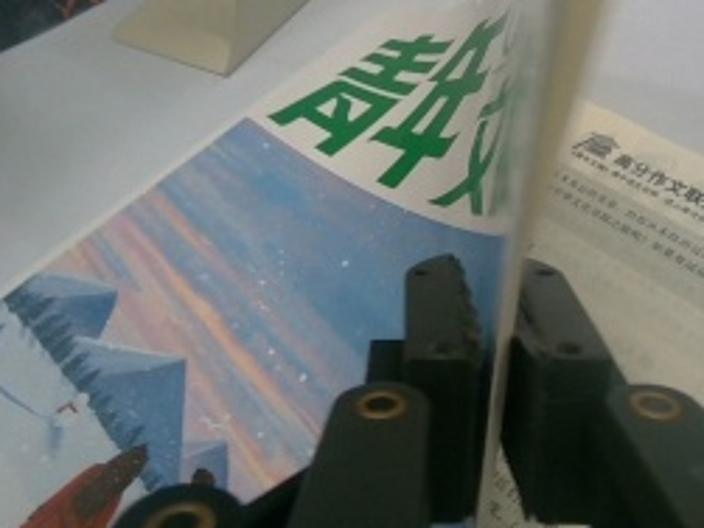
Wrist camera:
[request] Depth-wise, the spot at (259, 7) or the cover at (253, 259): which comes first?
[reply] cover at (253, 259)
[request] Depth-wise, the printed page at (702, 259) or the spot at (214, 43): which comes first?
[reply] printed page at (702, 259)
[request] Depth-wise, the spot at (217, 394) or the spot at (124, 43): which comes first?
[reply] spot at (217, 394)
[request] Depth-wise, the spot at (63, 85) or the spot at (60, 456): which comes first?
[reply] spot at (60, 456)
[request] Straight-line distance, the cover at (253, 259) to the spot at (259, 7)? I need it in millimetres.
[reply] 119
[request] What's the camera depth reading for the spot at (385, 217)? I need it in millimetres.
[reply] 199
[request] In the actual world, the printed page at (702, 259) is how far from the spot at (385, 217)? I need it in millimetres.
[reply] 96
